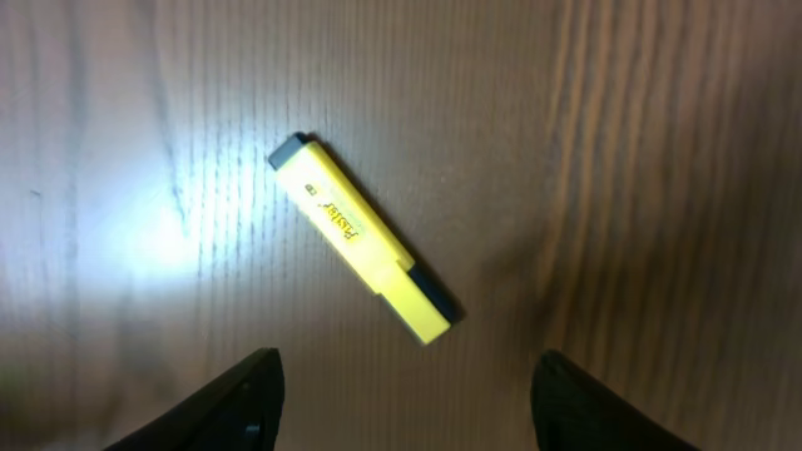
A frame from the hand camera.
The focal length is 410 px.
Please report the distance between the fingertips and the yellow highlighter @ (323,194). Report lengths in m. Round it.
The distance from the fingertips to the yellow highlighter is 0.11 m.
